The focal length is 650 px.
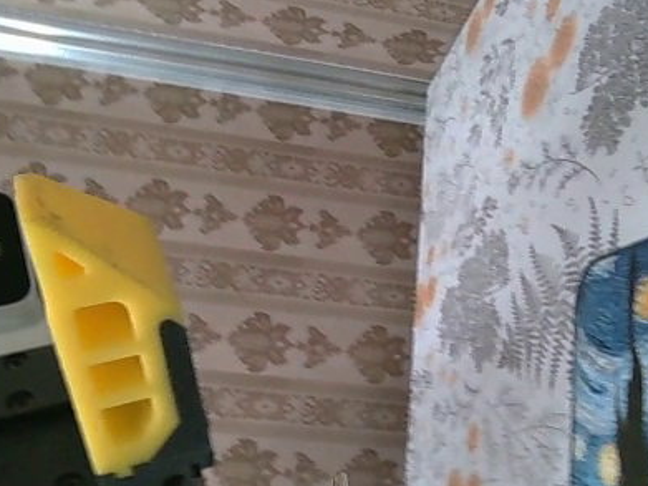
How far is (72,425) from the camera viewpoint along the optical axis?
6.86 inches

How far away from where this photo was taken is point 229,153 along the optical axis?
0.791 meters

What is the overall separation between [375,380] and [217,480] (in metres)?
0.205

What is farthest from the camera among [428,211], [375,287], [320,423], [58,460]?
[375,287]

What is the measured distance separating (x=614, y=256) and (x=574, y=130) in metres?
0.215

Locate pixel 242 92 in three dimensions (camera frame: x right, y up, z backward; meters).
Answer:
(-0.098, 0.183, -0.809)

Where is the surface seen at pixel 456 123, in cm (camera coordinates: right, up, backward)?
(12.6, 11.3, -61.8)

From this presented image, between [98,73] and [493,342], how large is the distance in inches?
23.05

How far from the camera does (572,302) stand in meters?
0.349

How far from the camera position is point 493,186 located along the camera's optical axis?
49.7 cm

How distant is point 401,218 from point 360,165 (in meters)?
0.084

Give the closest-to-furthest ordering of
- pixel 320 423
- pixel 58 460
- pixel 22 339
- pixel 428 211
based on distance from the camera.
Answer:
pixel 58 460 → pixel 22 339 → pixel 428 211 → pixel 320 423

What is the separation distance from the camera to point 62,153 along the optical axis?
765 mm

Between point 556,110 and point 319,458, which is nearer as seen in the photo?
point 556,110

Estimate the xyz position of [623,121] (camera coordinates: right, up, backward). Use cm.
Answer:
(15.1, 6.1, -32.3)

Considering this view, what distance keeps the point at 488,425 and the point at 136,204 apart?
491mm

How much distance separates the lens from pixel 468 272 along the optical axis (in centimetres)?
52.6

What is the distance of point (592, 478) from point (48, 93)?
764 mm

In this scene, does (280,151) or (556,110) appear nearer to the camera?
(556,110)

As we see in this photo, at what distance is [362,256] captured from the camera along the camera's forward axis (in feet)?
2.550

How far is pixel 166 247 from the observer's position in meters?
0.750

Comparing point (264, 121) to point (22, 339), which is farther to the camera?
point (264, 121)

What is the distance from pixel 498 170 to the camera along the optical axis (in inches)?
19.27
